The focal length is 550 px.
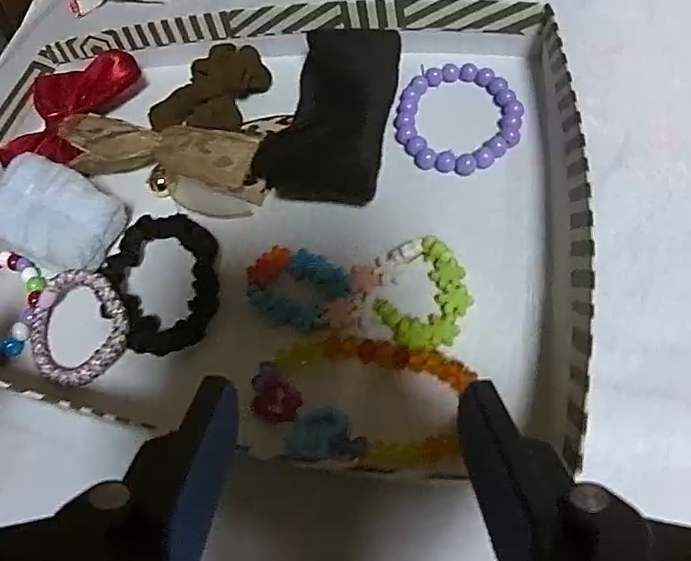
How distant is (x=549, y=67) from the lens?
24.0 cm

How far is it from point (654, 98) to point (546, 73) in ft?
0.213

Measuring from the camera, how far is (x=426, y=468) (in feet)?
0.582

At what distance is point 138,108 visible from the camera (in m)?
0.307

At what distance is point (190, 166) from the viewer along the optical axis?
246mm

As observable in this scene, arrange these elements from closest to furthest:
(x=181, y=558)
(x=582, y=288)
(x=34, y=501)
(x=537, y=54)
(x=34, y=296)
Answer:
(x=181, y=558)
(x=582, y=288)
(x=34, y=501)
(x=34, y=296)
(x=537, y=54)

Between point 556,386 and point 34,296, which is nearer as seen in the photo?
point 556,386

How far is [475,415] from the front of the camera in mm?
107

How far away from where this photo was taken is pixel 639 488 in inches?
6.41

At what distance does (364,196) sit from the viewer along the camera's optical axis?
222mm

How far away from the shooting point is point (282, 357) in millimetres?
210

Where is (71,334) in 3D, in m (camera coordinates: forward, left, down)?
(0.236, 0.130, 0.027)

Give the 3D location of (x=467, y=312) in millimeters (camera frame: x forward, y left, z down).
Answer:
(206, -47, 12)

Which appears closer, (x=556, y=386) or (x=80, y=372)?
(x=556, y=386)

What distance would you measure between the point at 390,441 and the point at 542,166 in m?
0.139

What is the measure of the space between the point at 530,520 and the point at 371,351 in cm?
13.0

